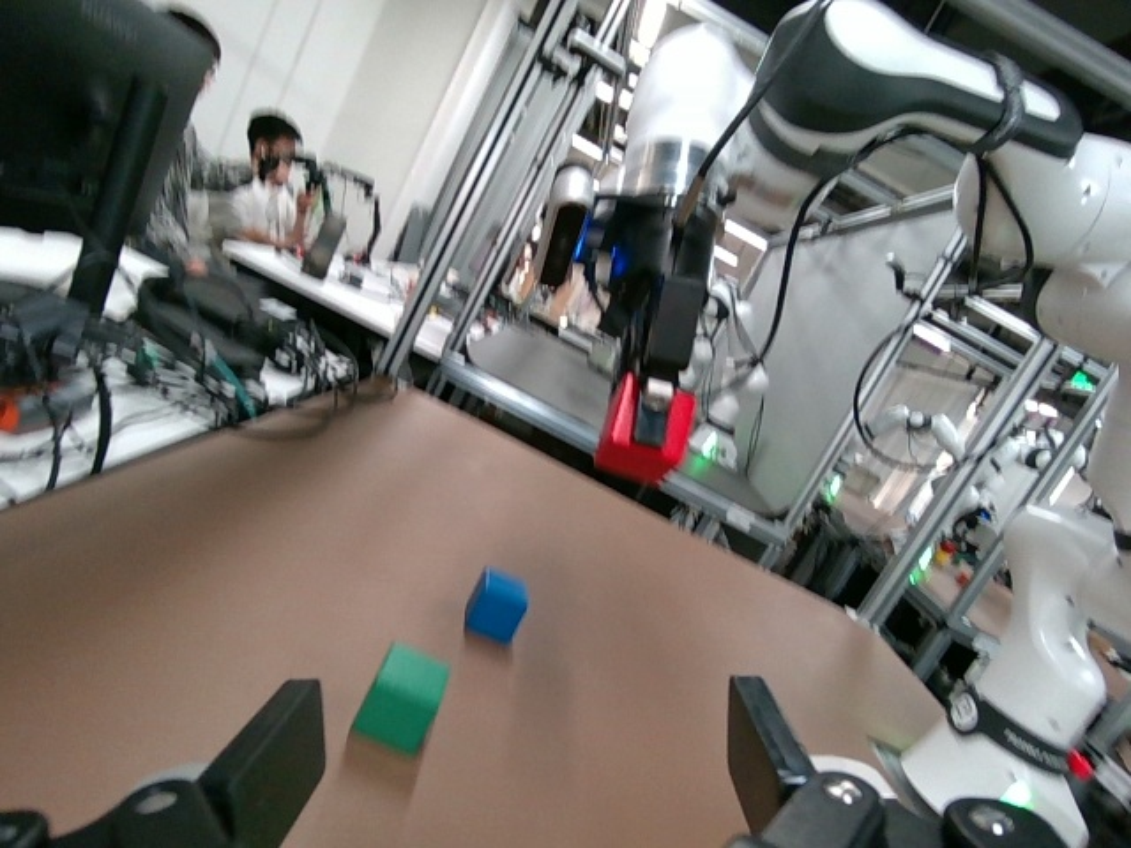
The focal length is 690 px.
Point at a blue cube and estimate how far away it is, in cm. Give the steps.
Position in the image: (497, 605)
Opposite edges: (483, 638), (510, 576)
Span in the image = sqrt((510 - 483)^2 + (638 - 576)^2) = 68 px
Real span: about 6.7 cm
Depth = focal length * real span / span in the image = 690 * 6.7 / 68 = 68.0 cm
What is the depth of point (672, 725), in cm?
69.9
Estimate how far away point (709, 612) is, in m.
1.07
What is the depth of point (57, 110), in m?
0.77
